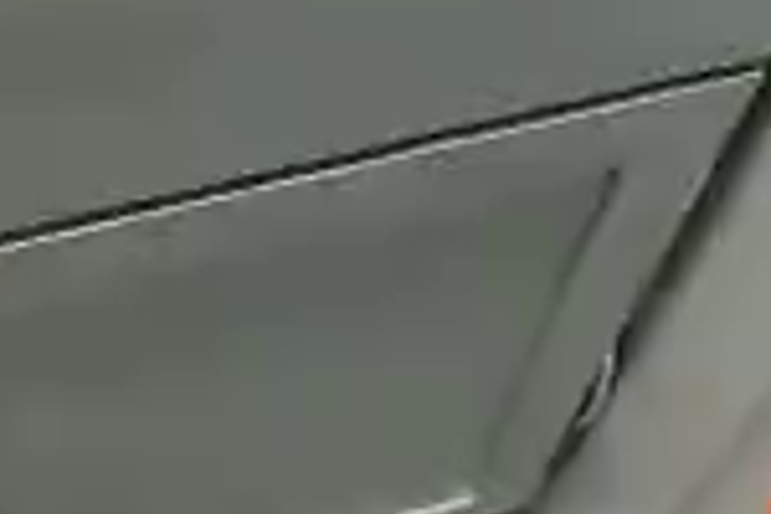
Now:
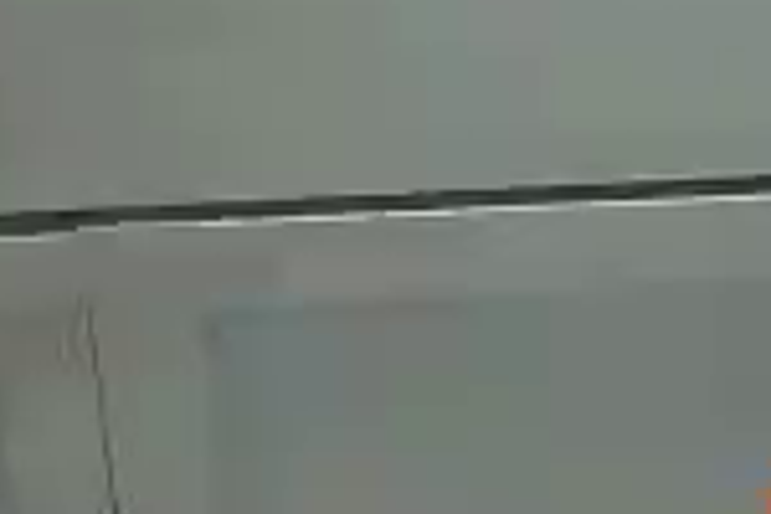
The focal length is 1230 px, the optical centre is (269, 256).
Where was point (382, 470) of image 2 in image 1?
[94, 401]
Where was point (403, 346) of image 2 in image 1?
[79, 321]
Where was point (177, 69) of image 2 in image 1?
out of view
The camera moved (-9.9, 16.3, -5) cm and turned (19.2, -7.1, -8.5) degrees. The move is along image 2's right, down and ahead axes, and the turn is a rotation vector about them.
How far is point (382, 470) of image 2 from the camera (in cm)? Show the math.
Match in image 1: (94, 401)
Lens distortion: small
Without the rotation = (94, 401) rotated by (-19.2, 7.1, 8.5) degrees = (185, 828)
Disparity in y = 828 - 470 = 358 px
Pixels from centre = 828 - 256 = 572 px
Depth = (focal length · move down - pixels from centre · move ahead) / disparity = (1230 · 16.3 - 572 · (-5)) / 358 = (20049 - (-2860)) / 358 = 22909 / 358 = 64.0 cm
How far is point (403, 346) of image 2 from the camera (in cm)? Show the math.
Match in image 1: (79, 321)
Lens distortion: small
Without the rotation = (79, 321) rotated by (-19.2, 7.1, 8.5) degrees = (185, 734)
Disparity in y = 734 - 346 = 388 px
Pixels from centre = 734 - 256 = 478 px
Depth = (focal length · move down - pixels from centre · move ahead) / disparity = (1230 · 16.3 - 478 · (-5)) / 388 = (20049 - (-2390)) / 388 = 22439 / 388 = 57.8 cm
